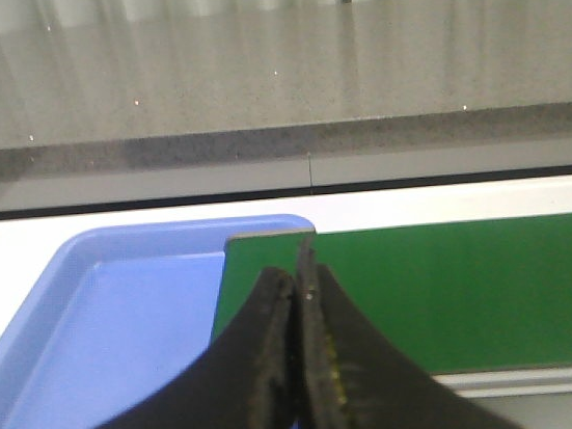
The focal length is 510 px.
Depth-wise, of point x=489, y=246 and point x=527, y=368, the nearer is point x=527, y=368.
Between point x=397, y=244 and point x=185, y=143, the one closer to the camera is point x=397, y=244.
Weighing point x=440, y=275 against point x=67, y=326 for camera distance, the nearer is point x=440, y=275.
